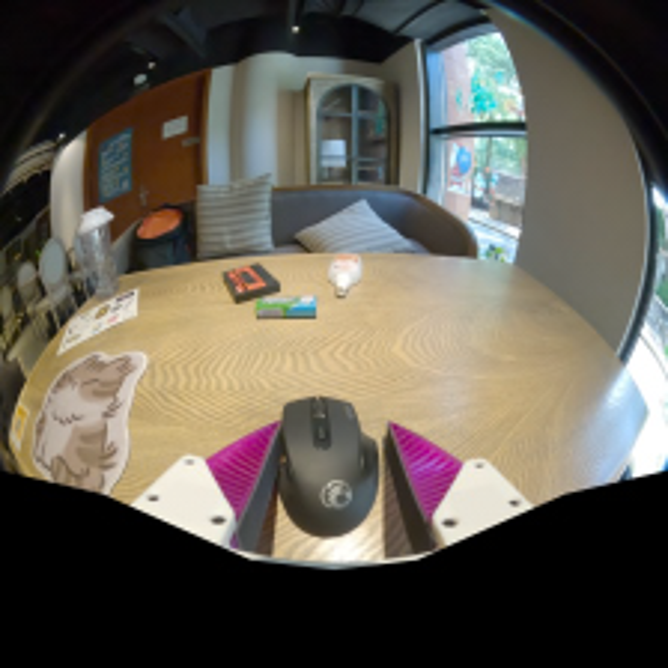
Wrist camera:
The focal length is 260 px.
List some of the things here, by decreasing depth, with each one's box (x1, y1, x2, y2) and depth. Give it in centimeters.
wooden display cabinet: [304, 75, 400, 185], 172.6 cm
gray sofa: [113, 185, 477, 274], 122.8 cm
striped pillow: [295, 200, 415, 253], 121.2 cm
striped pillow: [197, 173, 274, 259], 118.4 cm
black trash bin: [134, 206, 191, 271], 102.4 cm
black orange box: [224, 262, 280, 304], 42.5 cm
white light bulb: [337, 274, 352, 295], 41.7 cm
green blue small box: [256, 295, 316, 319], 35.1 cm

